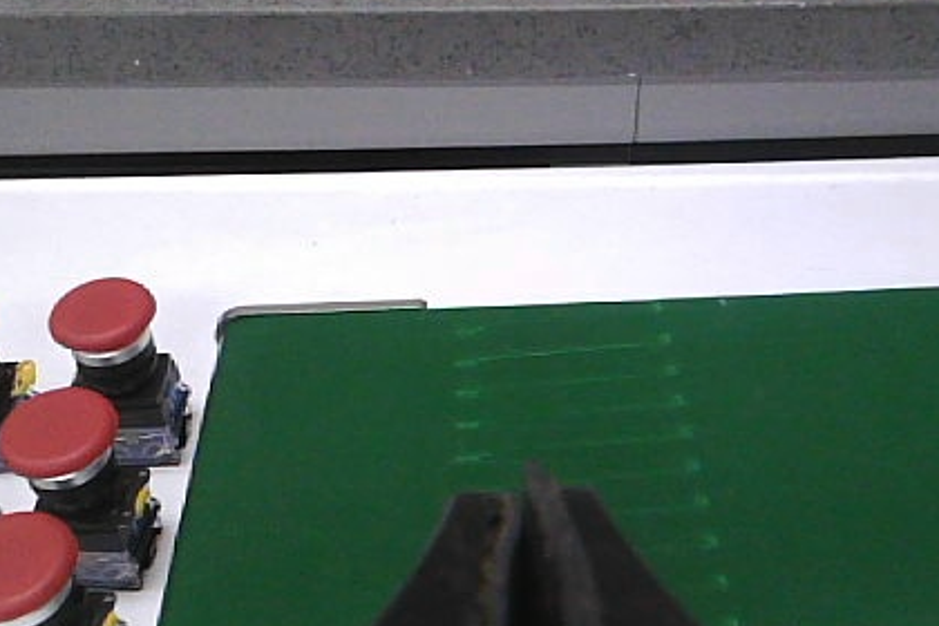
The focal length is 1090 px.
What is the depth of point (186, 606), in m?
0.326
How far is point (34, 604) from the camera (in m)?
0.324
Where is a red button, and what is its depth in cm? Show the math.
Position in the image: (103, 314)
Edge pixels: (50, 315), (153, 315)
Size in pixels = 153 - 50 = 103 px
Physical size ≈ 3.8 cm
Depth = focal length * physical size / size in pixels = 1090 * 3.8 / 103 = 40.2 cm
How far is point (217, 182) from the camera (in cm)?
59.4
